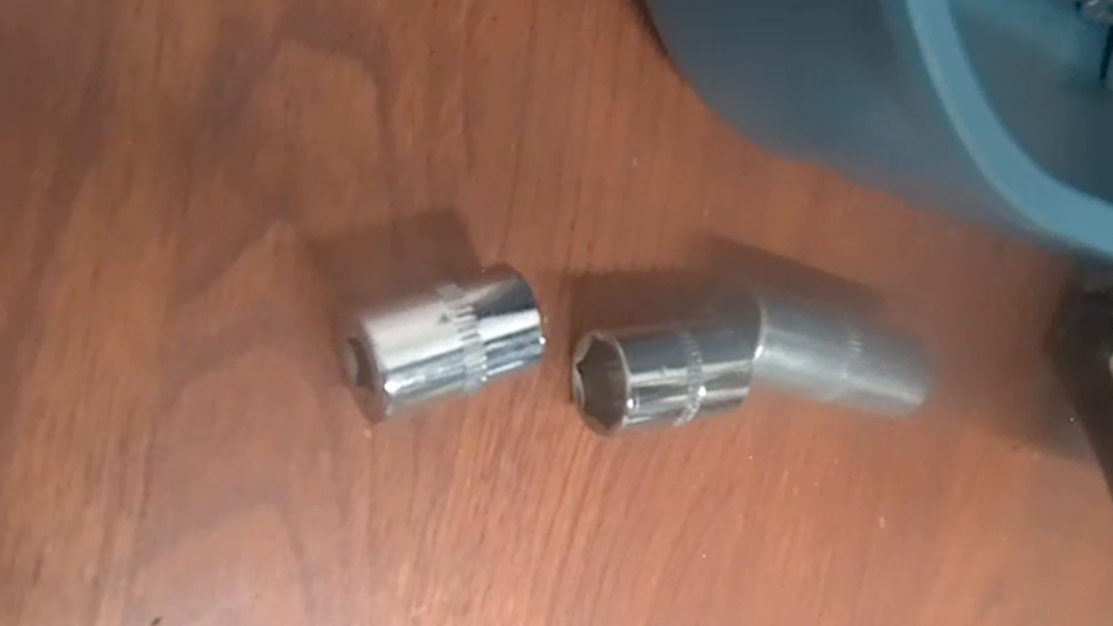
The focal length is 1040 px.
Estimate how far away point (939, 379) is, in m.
0.232
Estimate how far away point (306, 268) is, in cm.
14.3
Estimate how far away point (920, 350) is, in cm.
20.5
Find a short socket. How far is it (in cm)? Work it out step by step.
Position in the image: (427, 348)
Edge pixels: (350, 375), (539, 311)
Size in the image = √((539 - 350)² + (375 - 311)²) = 200 px
Real size ≈ 2.7 cm
Distance from the camera = focal length · real size / size in the image = 1040 · 2.7 / 200 = 14.0 cm
